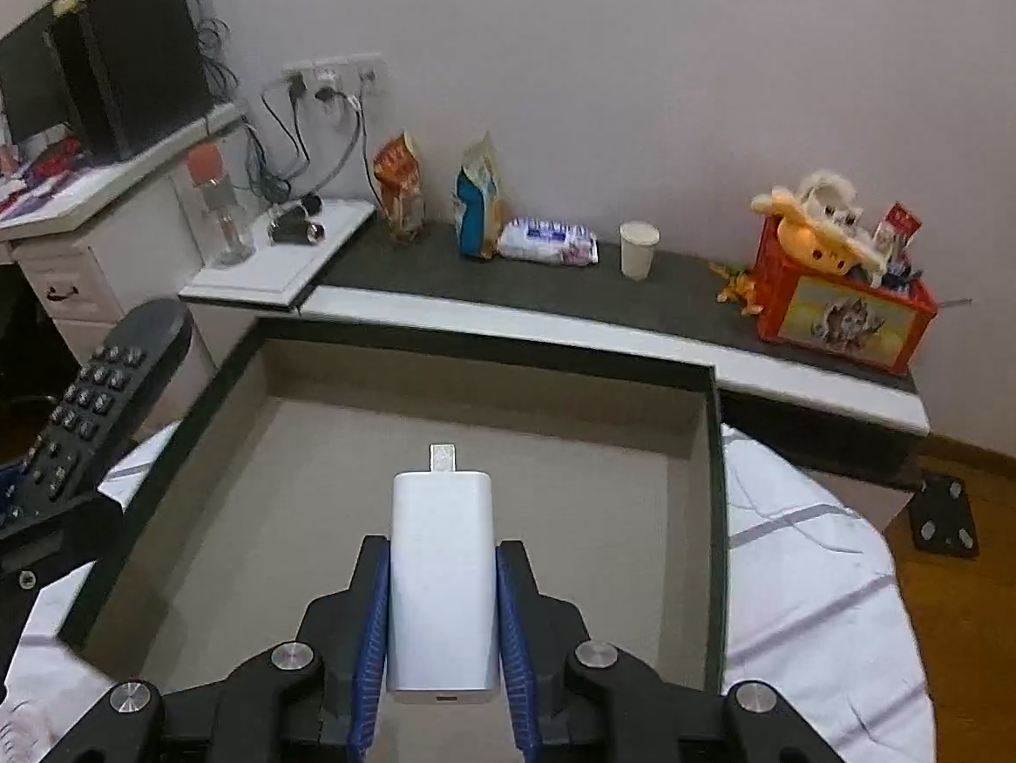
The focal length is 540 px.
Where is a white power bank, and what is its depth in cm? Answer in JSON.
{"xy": [443, 583], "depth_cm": 10.9}
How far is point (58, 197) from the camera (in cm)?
80.0
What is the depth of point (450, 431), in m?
0.323
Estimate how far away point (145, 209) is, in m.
0.884
